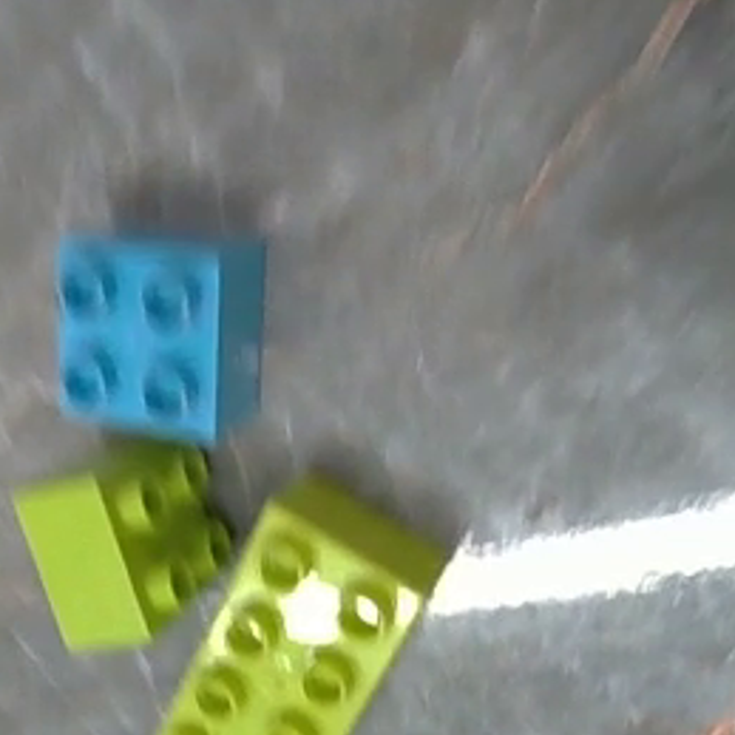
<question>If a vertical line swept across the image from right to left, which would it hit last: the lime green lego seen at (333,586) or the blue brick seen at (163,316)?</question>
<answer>The blue brick</answer>
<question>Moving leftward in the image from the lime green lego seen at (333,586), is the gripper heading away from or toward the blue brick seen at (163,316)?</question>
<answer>Toward</answer>
